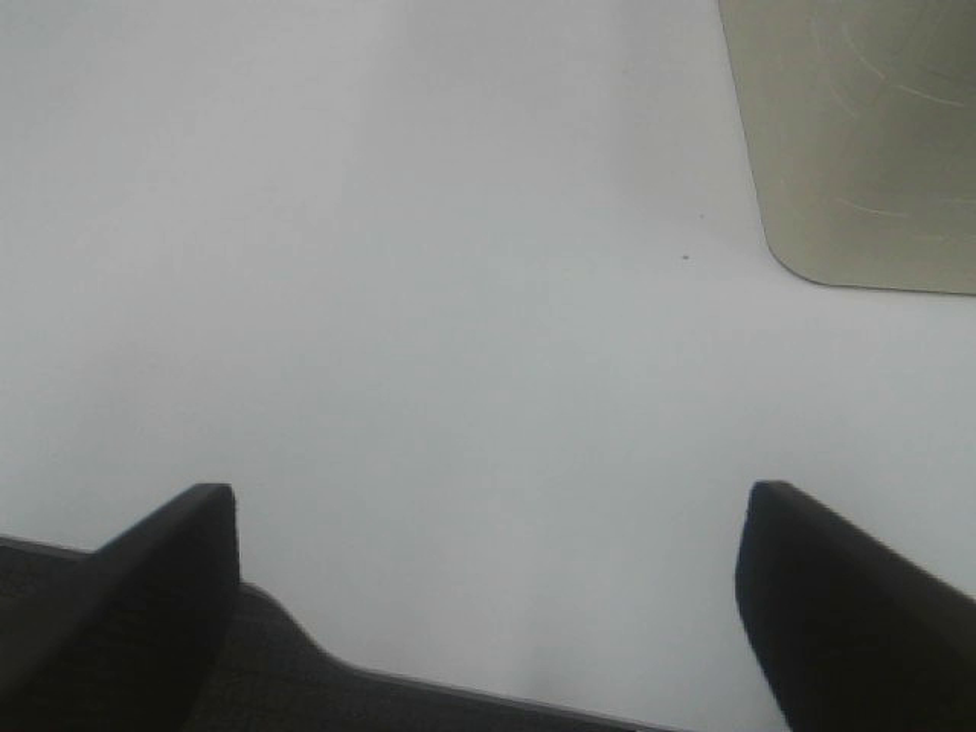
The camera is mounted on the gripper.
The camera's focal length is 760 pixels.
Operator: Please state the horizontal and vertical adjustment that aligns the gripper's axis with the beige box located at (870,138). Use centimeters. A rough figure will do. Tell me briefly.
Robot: I'd say 17 cm right and 3 cm up.
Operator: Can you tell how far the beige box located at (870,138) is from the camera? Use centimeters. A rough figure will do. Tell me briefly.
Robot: About 33 cm from the camera.
